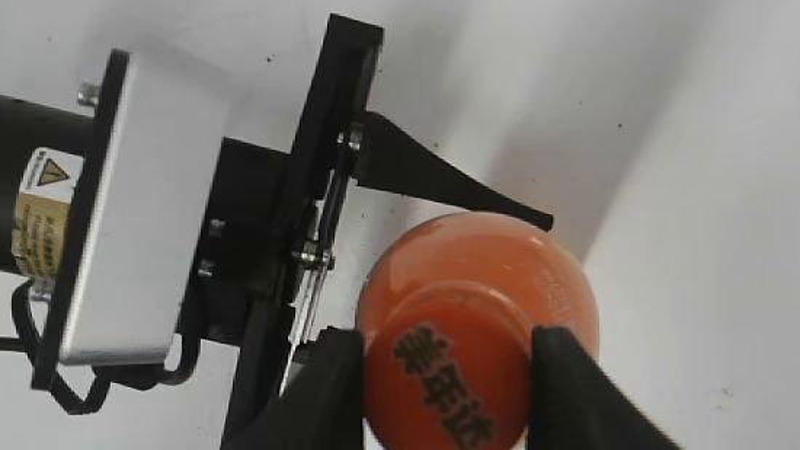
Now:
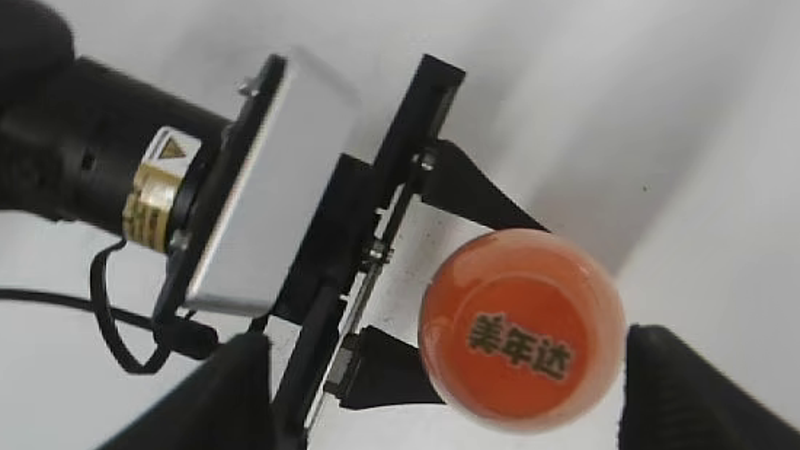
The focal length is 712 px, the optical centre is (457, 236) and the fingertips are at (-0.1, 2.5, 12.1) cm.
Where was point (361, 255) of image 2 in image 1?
[293, 260]
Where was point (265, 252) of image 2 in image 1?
[149, 292]
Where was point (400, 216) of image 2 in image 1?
[338, 205]
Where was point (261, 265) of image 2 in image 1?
[143, 309]
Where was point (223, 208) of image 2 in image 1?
[84, 249]
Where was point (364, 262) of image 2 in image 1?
[302, 265]
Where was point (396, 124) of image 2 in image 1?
[311, 101]
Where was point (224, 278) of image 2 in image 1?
[100, 330]
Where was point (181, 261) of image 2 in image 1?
[48, 316]
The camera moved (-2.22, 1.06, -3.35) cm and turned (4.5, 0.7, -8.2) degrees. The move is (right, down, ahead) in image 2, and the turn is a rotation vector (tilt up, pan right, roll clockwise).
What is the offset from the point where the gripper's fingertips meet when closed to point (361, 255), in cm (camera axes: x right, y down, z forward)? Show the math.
In image 1: (293, 260)
Lens distortion: small
Without the rotation = (293, 260) rotated by (-4.5, -0.7, 8.2) degrees = (277, 292)
Shift in x = 277 - 361 = -84 px
Pixels from centre = 277 - 457 = -180 px
Depth = (focal length * move right - pixels from centre * move ahead) / shift = (712 * (-2.22) - (-180) * (-3.35)) / (-84) = (-1580.64 - 603) / (-84) = -2183.64 / (-84) = 26.0 cm
Right of the camera = (x - centre x) * depth / focal length = (361 - 457) * 26.0 / 712 = -3.5 cm
Down from the camera = (y - centre y) * depth / focal length = (255 - 236) * 26.0 / 712 = 0.7 cm
From the fingertips = (right, down, depth) - fingertips = (-3.5, 0.7, 26.0) - (-0.1, 2.5, 12.1) = (-3.4, -1.8, 13.9) cm
Would the fingertips close on that exact spot? no
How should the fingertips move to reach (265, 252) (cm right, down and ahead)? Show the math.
In image 1: (149, 292)
Lens distortion: small
Without the rotation = (149, 292) rotated by (-4.5, -0.7, 8.2) degrees = (128, 303)
Shift in x = 128 - 265 = -137 px
Pixels from centre = 128 - 457 = -329 px
Depth = (focal length * move right - pixels from centre * move ahead) / shift = (712 * (-2.22) - (-329) * (-3.35)) / (-137) = (-1580.64 - 1102.15) / (-137) = -2682.79 / (-137) = 19.6 cm
Right of the camera = (x - centre x) * depth / focal length = (265 - 457) * 19.6 / 712 = -5.3 cm
Down from the camera = (y - centre y) * depth / focal length = (252 - 236) * 19.6 / 712 = 0.4 cm
From the fingertips = (right, down, depth) - fingertips = (-5.3, 0.4, 19.6) - (-0.1, 2.5, 12.1) = (-5.2, -2.1, 7.5) cm
Would the fingertips close on that exact spot? no
